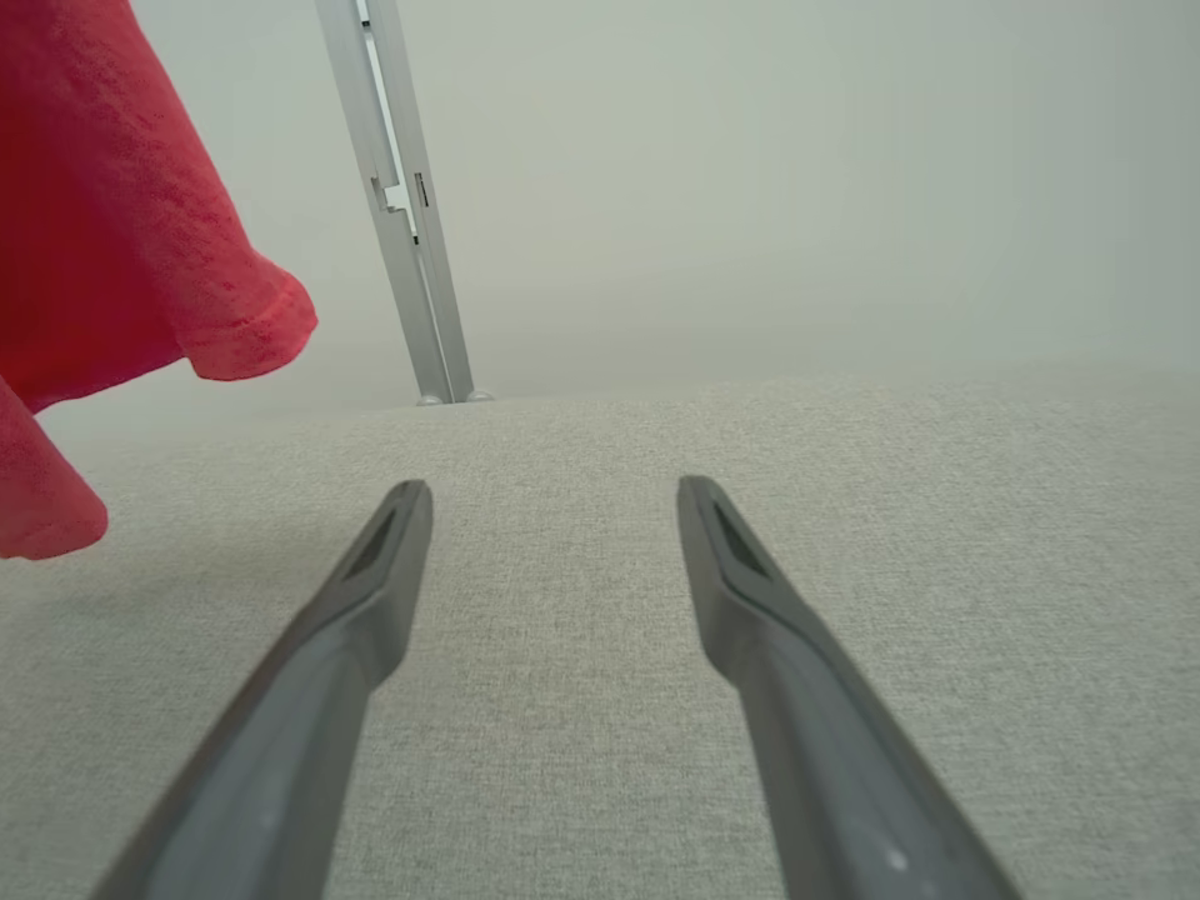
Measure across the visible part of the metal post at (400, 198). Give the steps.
Physical size ≈ 7.7 cm
Edges: (369, 206), (434, 190)
Apparent size = √((434 - 369)² + (206 - 190)²) = 67 px
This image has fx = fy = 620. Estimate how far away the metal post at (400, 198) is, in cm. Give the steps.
Distance from the camera = focal length × physical size / apparent size = 620 × 7.7 / 67 = 71.3 cm
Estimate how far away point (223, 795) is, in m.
0.06
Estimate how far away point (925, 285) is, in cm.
65.7
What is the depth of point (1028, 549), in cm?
25.3
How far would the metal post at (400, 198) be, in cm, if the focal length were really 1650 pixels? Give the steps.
Distance from the camera = focal length × physical size / apparent size = 1650 × 7.7 / 67 = 189.6 cm
